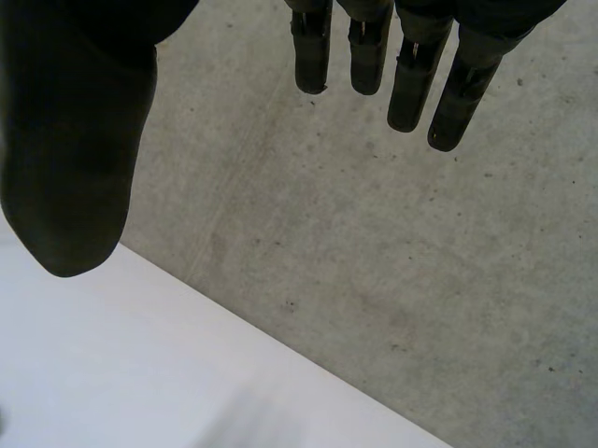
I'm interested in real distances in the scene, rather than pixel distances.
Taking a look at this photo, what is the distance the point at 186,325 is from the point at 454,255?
0.467m

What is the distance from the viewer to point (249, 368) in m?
0.600

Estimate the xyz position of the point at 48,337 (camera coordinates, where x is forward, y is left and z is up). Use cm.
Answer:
(45.7, 31.1, -14.6)

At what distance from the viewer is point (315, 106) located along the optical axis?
658 mm

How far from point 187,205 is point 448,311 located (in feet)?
1.717

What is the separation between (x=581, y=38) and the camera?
1.816 ft

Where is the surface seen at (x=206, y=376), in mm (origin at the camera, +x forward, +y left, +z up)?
(534, 131, -227)

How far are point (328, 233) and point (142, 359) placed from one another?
0.360m

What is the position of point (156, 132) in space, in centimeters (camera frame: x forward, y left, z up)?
(73.6, 27.9, 17.9)

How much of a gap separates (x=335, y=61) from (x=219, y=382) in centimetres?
55.8

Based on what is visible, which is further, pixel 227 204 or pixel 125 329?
pixel 227 204

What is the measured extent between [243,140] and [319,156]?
148 millimetres

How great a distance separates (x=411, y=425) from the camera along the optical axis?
654 mm

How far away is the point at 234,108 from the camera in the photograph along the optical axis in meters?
0.694

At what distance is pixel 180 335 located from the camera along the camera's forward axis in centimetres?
58.4

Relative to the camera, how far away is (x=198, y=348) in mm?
578

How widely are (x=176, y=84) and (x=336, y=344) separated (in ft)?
1.930

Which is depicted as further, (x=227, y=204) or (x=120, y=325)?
(x=227, y=204)

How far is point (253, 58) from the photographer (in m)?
0.677

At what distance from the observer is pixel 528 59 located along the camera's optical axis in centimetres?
57.2
